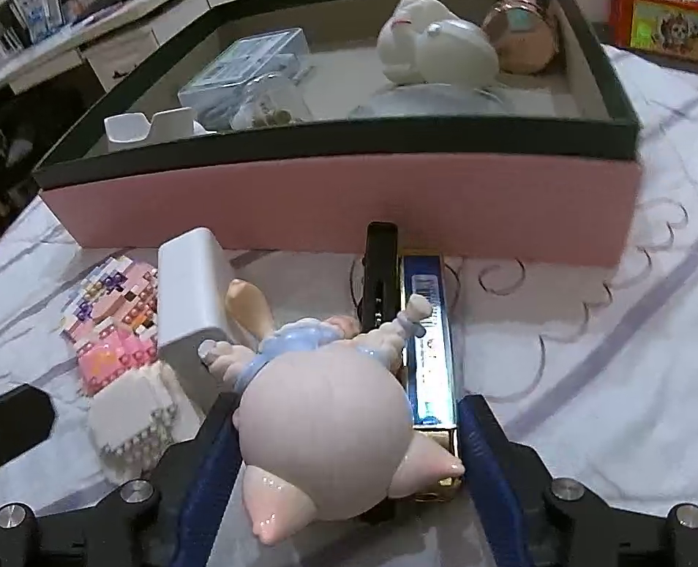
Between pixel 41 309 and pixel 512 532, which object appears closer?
pixel 512 532

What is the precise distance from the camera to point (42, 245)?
0.252 meters

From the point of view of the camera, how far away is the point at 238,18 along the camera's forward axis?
0.330m

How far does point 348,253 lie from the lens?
0.593 ft

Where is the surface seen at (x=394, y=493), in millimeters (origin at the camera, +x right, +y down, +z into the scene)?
(10, 46, 91)

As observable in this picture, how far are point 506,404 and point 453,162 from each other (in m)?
0.075

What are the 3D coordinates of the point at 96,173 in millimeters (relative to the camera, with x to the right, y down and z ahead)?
(-118, -52, 183)

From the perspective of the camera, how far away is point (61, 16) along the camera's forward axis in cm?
150.5

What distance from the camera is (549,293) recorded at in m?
0.146

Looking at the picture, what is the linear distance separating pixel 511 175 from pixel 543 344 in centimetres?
5.5

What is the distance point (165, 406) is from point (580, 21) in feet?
0.793

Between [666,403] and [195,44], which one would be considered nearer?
[666,403]

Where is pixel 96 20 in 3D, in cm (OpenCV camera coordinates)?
(-76.5, -80.4, 104.2)

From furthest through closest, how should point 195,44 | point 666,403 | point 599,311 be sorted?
point 195,44 → point 599,311 → point 666,403

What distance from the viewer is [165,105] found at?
0.954ft

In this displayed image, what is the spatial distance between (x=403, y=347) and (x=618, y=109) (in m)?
0.107

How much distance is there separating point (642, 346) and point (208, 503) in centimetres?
13.2

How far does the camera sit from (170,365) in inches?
5.19

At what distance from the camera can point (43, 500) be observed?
13.4 centimetres

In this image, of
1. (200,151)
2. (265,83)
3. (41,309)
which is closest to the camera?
(200,151)

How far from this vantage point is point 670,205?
154 millimetres

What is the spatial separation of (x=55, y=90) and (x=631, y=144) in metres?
2.140
